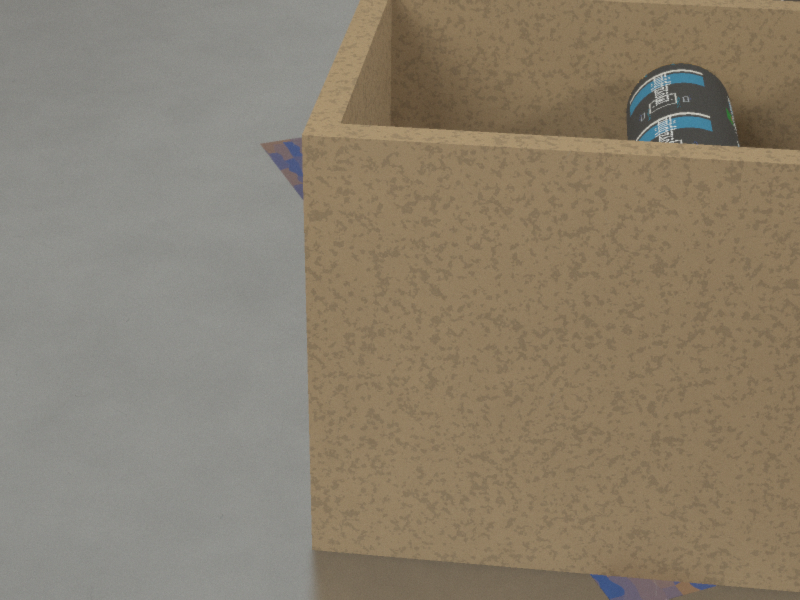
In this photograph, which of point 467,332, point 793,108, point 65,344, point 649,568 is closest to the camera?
point 467,332

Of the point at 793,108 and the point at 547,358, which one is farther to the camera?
the point at 793,108

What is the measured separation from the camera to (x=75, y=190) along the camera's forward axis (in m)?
1.08

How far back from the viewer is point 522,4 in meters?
0.79

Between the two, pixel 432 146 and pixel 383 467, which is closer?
pixel 432 146

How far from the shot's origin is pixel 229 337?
2.996 feet

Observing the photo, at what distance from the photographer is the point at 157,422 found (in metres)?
0.84

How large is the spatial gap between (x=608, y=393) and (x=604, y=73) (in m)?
0.20

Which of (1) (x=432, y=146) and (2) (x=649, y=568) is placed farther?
(2) (x=649, y=568)

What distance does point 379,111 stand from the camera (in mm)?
776

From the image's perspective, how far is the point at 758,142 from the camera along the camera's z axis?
0.81 metres

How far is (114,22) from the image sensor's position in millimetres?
1377

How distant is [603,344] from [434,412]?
0.09 m

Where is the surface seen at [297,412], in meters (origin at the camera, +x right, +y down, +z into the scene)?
(-0.057, 0.062, 0.846)

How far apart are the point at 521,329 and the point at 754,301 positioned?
100 millimetres

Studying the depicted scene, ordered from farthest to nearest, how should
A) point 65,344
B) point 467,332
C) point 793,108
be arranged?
point 65,344 → point 793,108 → point 467,332

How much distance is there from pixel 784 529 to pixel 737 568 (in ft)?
0.10

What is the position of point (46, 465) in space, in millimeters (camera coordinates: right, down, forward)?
(-185, 87, 801)

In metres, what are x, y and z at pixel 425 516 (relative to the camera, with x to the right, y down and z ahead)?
(0.012, 0.103, 0.725)

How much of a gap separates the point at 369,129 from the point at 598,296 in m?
0.12

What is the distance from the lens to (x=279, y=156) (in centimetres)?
113.4

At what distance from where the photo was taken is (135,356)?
0.89 m
